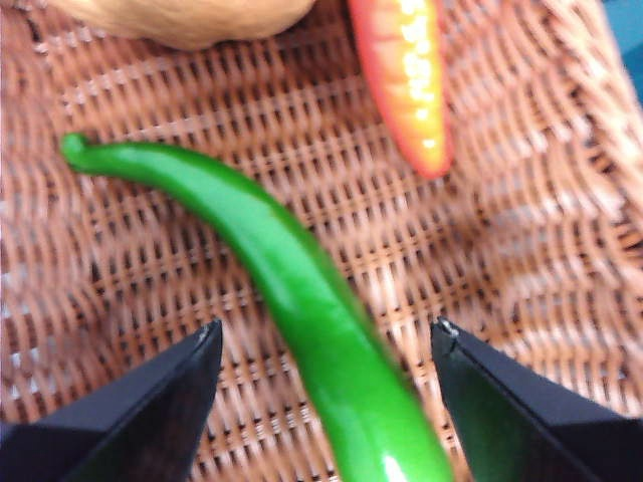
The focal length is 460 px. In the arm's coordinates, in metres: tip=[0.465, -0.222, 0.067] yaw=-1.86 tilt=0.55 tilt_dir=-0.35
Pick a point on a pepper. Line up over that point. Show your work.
Pepper: at (292, 296)
Spot straight below the gripper: (331, 349)
Offset right in the image ≈ -0.012 m
Offset up in the image ≈ 0.015 m
Image right, in the arm's axes = (cos(yaw), sin(yaw)) = (cos(-1.86), sin(-1.86)) = (-0.285, -0.958)
Image up, in the arm's axes = (-sin(yaw), cos(yaw)) = (0.958, -0.285)
Move = offset right × image right + offset up × image up = -0.012 × (-0.285, -0.958) + 0.015 × (0.958, -0.285) = (0.018, 0.007) m
Target = tip + move = (0.465, -0.222) + (0.018, 0.007) = (0.483, -0.215) m
Length of the move = √(0.018² + 0.007²) = 0.019 m
Lined up already (within 0.02 m)? 0.019 < 0.02, so yes
